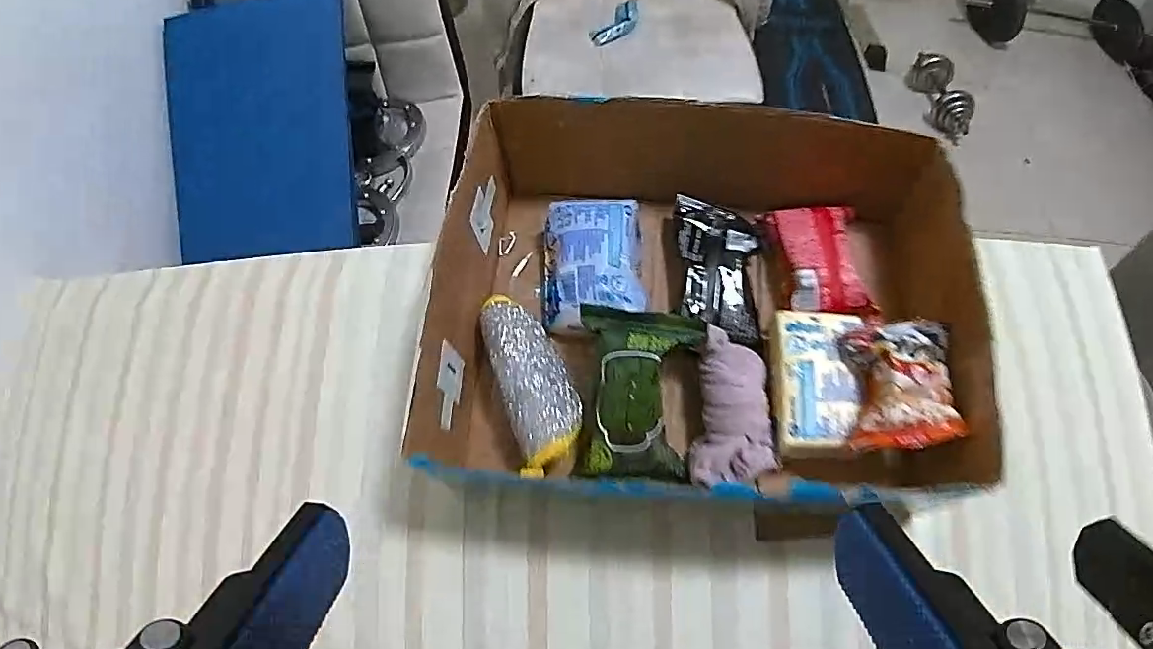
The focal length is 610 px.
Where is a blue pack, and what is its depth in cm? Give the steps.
Location: (596, 264)
Edge pixels: (548, 267), (642, 257)
Apparent size = √((642 - 548)² + (267 - 257)²) = 95 px
Actual size ≈ 6.6 cm
Depth = focal length · actual size / apparent size = 610 · 6.6 / 95 = 42.4 cm
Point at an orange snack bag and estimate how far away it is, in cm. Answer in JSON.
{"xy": [906, 393], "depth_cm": 33.0}
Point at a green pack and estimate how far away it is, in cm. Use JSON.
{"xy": [635, 397], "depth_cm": 36.4}
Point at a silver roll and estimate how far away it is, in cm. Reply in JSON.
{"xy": [530, 388], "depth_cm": 37.7}
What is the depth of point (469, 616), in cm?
36.3
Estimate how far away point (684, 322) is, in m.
0.383
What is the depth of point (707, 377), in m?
0.385
